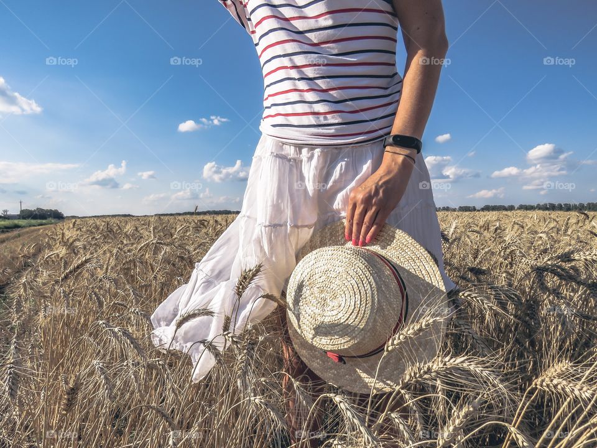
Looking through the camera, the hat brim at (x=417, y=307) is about 86 cm away.
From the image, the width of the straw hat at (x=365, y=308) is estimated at 29 cm.
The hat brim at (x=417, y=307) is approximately 29 cm in width.
